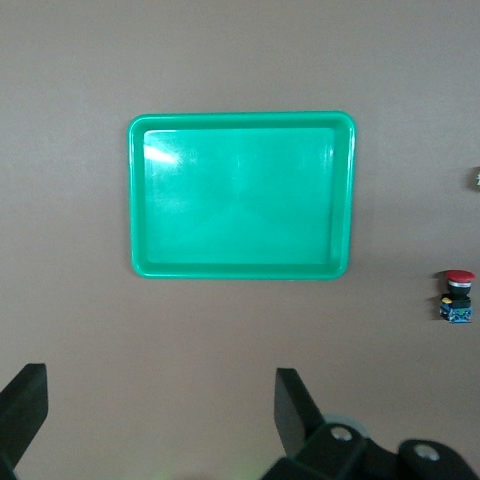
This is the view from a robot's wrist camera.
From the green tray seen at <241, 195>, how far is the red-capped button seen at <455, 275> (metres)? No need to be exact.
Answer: 0.35
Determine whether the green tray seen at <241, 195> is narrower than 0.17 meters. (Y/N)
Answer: N
